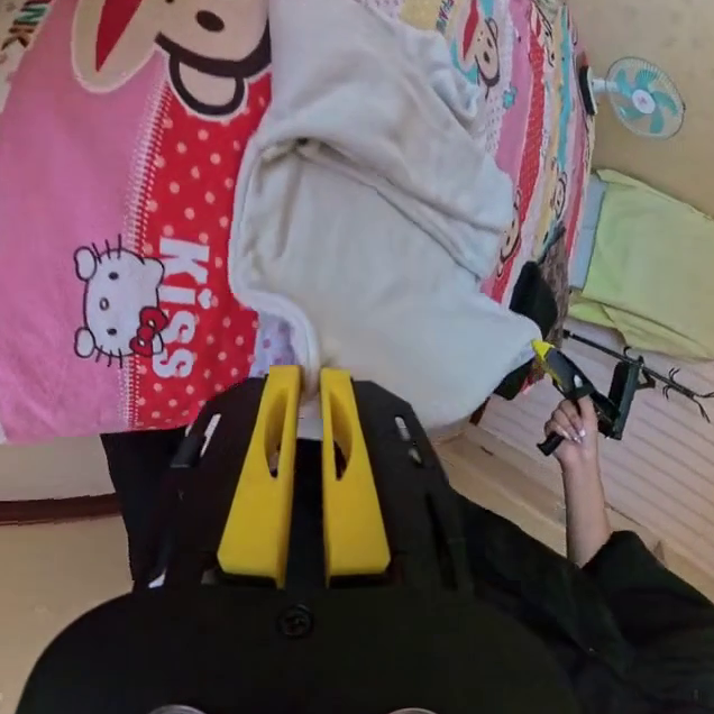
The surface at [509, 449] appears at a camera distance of 2.57 m.
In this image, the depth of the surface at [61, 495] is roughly 0.61 m.
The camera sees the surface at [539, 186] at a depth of 0.64 m.
